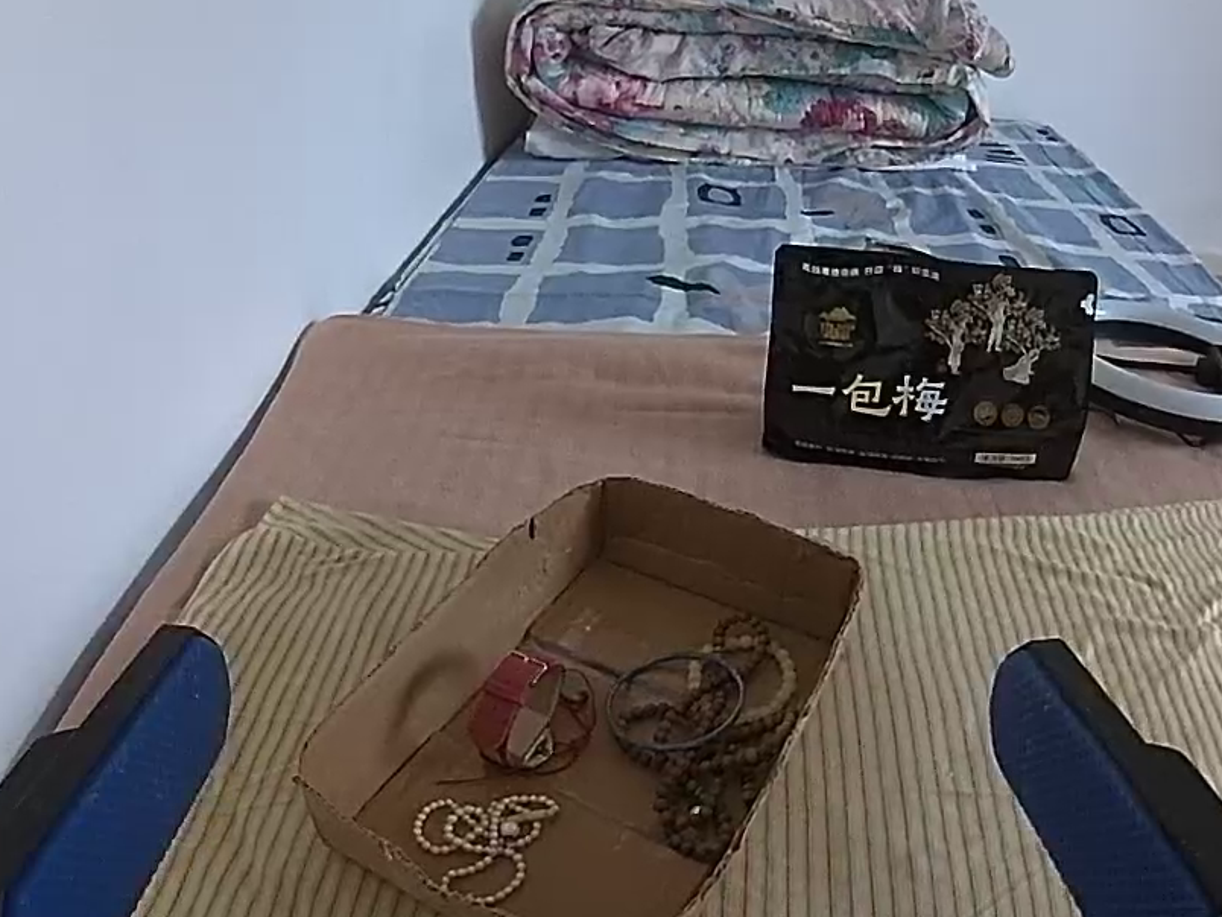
[request] Hey, can you tell me if the black snack bag located at column 905, row 359 is narrower than 3 in? True or false?
[reply] false
[request] To get to the shallow cardboard box located at column 626, row 572 in this view, which way must the black snack bag located at column 905, row 359 slide, left or right?
[reply] left
[request] Toward the black snack bag located at column 905, row 359 in the image: is the shallow cardboard box located at column 626, row 572 moved up or down?
[reply] up
